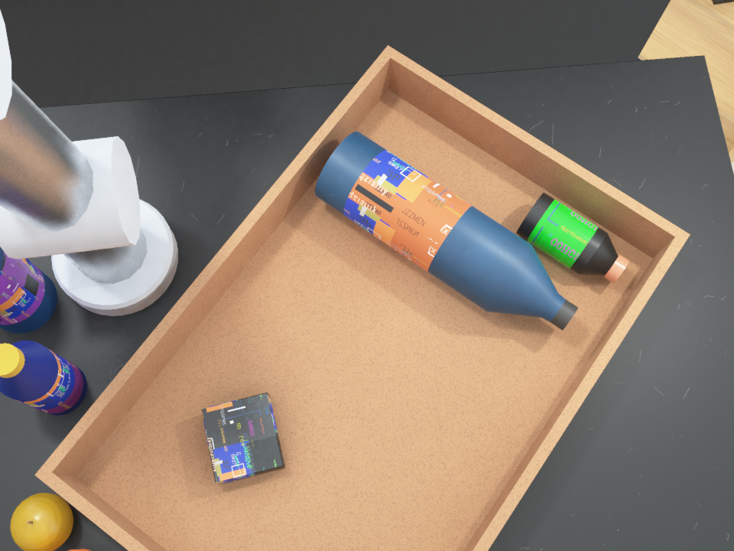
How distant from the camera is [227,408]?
885 mm

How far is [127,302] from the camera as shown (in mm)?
915

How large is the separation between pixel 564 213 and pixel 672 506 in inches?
13.13

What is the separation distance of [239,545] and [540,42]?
825 mm

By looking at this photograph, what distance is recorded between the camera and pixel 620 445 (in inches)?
35.65

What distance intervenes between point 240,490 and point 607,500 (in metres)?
0.391

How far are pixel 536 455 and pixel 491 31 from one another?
646 millimetres

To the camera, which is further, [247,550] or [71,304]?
[71,304]

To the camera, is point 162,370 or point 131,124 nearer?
point 162,370

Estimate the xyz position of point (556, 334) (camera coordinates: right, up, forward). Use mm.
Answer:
(214, -67, 940)

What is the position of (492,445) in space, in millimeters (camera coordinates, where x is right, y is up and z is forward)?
(136, -183, 902)

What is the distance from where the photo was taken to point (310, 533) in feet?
2.863

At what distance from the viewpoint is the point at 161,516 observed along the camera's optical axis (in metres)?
0.877

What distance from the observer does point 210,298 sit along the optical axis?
36.29 inches

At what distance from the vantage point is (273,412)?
906 millimetres

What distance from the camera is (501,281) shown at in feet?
2.862
